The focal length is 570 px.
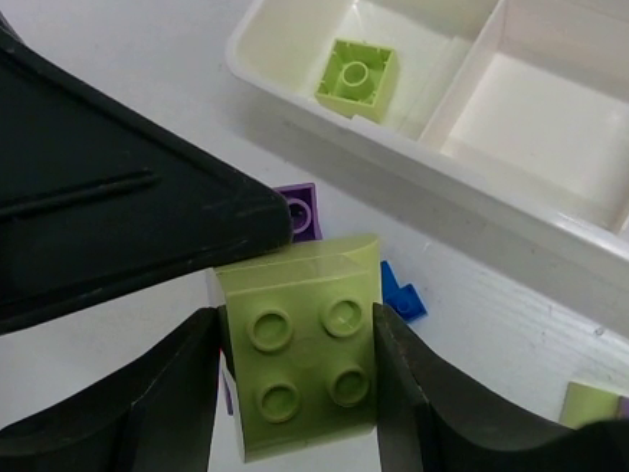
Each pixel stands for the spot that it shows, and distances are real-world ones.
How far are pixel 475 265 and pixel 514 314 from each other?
28mm

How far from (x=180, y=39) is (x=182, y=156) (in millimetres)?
233

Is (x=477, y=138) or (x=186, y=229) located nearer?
(x=186, y=229)

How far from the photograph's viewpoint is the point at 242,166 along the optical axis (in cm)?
30.8

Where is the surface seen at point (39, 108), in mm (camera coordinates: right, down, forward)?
(-59, -27, 122)

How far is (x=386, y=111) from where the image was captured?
11.32 inches

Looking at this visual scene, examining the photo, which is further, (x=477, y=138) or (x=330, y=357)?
(x=477, y=138)

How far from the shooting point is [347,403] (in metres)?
0.125

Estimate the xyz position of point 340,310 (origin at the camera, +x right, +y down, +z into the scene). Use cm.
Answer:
(0.6, 1.6, 12.6)

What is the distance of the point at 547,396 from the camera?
243mm

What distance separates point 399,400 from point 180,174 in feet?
0.235

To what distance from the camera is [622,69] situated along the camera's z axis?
248 mm

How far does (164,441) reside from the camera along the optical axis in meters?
0.092

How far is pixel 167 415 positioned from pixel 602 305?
21.3 centimetres

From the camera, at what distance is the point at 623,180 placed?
0.819 feet

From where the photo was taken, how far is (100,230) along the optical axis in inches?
5.04

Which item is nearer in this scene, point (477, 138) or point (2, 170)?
point (2, 170)

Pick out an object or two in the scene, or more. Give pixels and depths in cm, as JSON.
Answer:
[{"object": "yellow-green brick", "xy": [301, 393], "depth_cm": 12.4}, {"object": "tray", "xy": [530, 220], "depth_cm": 20.7}]
